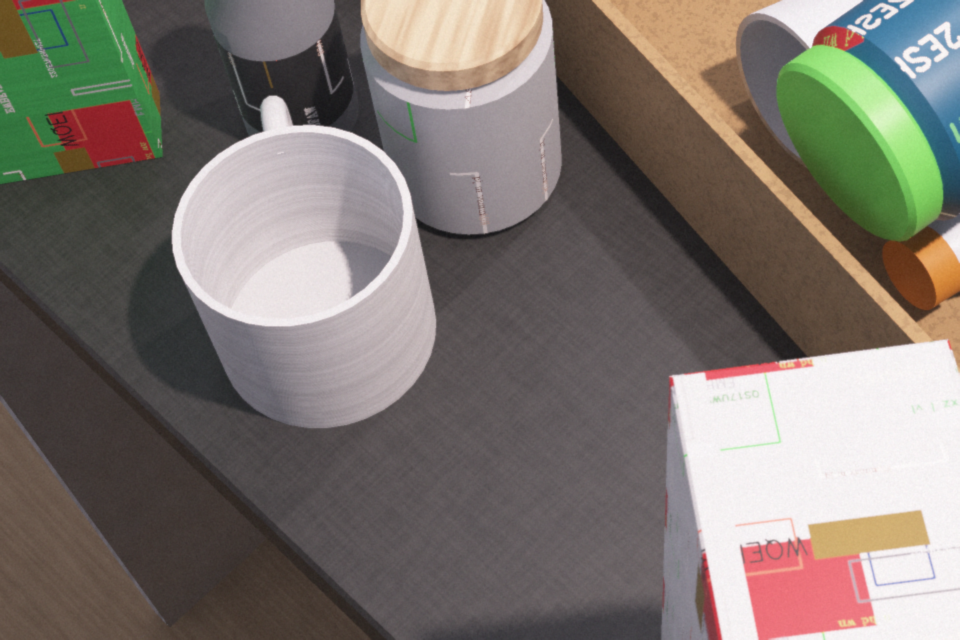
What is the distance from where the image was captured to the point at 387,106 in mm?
598

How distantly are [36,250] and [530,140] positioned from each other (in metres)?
0.218

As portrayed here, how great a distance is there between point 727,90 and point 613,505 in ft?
0.648

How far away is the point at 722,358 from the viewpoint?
2.027ft

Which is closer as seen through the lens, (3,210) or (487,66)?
(487,66)

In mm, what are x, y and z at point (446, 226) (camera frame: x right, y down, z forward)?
(-14, -38, 649)

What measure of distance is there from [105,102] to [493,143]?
170 mm

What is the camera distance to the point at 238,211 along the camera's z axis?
61.8 centimetres

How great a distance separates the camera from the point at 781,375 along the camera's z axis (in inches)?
14.63

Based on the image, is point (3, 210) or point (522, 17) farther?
point (3, 210)

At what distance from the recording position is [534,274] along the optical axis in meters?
0.645

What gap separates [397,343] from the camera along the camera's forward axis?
59.3 cm

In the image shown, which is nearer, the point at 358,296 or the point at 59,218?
the point at 358,296

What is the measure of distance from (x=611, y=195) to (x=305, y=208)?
0.416 ft

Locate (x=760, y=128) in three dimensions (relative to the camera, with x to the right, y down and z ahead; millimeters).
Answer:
(117, -80, 669)

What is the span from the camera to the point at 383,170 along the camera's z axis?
589 mm

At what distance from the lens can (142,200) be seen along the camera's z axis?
68.1 cm
